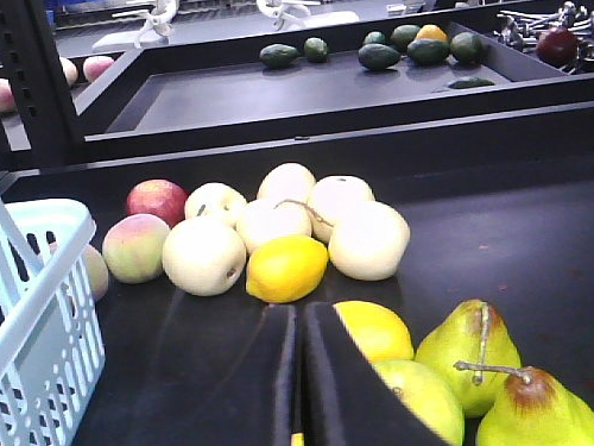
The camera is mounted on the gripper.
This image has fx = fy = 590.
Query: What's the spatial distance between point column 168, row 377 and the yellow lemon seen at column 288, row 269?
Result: 14.6 cm
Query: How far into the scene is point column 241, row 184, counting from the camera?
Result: 83.7 cm
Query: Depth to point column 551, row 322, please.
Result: 52.6 cm
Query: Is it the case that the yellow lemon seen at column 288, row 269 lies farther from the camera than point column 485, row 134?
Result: No
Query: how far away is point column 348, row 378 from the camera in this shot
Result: 8.8 cm
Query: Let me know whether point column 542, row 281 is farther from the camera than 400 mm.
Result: Yes
